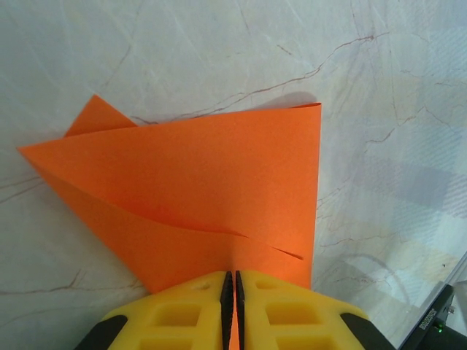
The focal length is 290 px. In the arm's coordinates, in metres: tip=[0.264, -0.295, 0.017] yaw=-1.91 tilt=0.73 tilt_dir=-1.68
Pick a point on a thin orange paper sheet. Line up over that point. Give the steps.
Thin orange paper sheet: pixel (190, 198)
Where the gripper would land: (228, 281)
Error right in the picture ≈ -0.014 m
Error up in the picture ≈ 0.033 m
Picture right, in the arm's axes = (cos(yaw), sin(yaw)) = (cos(-1.91), sin(-1.91)) = (-0.333, -0.943)
Picture up, in the arm's axes = (-sin(yaw), cos(yaw)) = (0.943, -0.333)
Move = error right × picture right + error up × picture up = -0.014 × (-0.333, -0.943) + 0.033 × (0.943, -0.333) = (0.036, 0.002) m
Target = tip + move = (0.264, -0.295) + (0.036, 0.002) = (0.300, -0.293) m
Distance to move = √(0.036² + 0.002²) = 0.036 m
Lined up already (within 0.02 m)? 0.036 ≥ 0.02, so no
